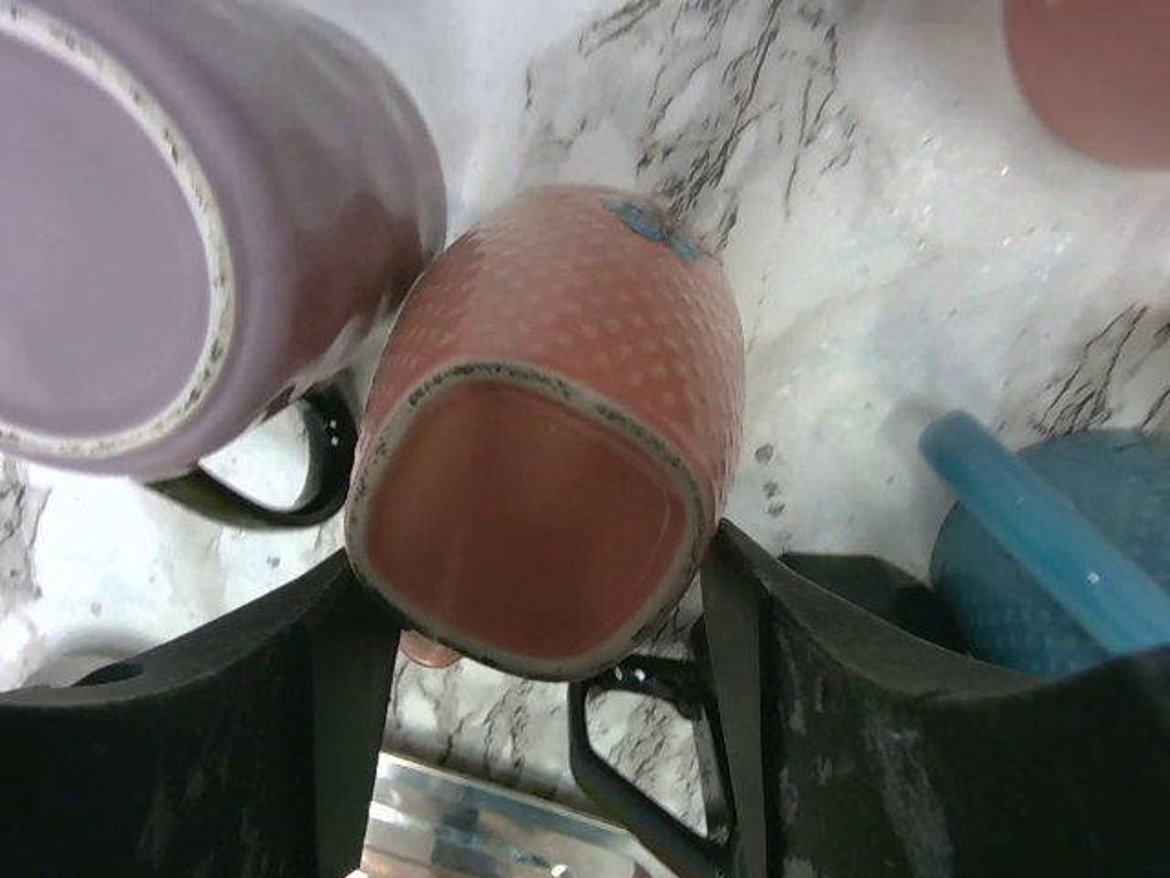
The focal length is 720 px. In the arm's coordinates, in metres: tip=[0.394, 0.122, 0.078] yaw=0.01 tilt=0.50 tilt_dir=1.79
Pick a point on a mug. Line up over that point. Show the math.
Mug: at (225, 202)
Going straight down, the gripper lands at: (562, 538)
Error right in the picture ≈ -0.043 m
Error up in the picture ≈ 0.068 m
Picture right, in the arm's axes = (cos(yaw), sin(yaw)) = (cos(0.01), sin(0.01)) = (1.000, 0.010)
Picture up, in the arm's axes = (-sin(yaw), cos(yaw)) = (-0.010, 1.000)
Move = error right · picture right + error up · picture up = -0.043 · (1.000, 0.010) + 0.068 · (-0.010, 1.000) = (-0.044, 0.068) m
Target = tip + move = (0.394, 0.122) + (-0.044, 0.068) = (0.350, 0.190) m
Length of the move = √((-0.044)² + 0.068²) = 0.081 m
Already lined up (within 0.02 m)? 0.081 ≥ 0.02, so no
